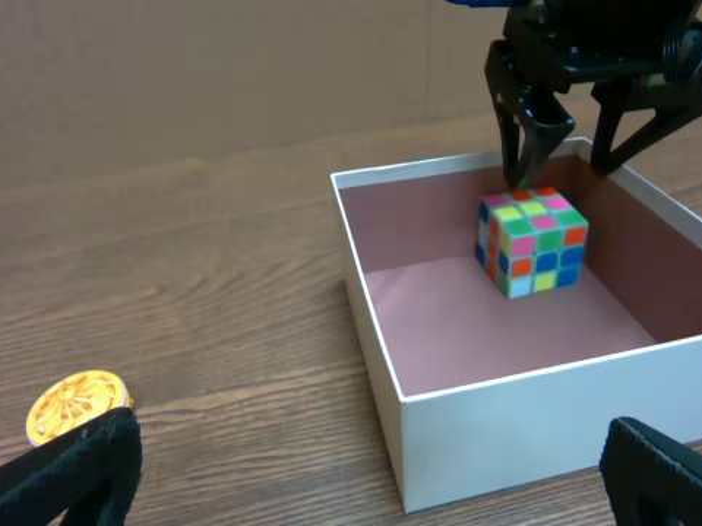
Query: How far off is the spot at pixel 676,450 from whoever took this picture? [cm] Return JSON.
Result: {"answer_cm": 7.4}
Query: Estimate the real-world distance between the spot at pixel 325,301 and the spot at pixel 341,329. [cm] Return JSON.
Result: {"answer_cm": 3.2}
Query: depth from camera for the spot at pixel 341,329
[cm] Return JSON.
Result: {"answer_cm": 33.3}
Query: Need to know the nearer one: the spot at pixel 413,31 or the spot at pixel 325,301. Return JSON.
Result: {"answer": "spot at pixel 325,301"}
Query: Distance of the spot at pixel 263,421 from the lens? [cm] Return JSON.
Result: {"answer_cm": 27.8}
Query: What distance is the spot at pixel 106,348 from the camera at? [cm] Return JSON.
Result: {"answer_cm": 33.7}
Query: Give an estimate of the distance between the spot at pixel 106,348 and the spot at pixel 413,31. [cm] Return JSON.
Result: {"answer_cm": 45.6}
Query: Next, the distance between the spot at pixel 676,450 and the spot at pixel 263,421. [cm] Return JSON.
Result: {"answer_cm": 23.7}
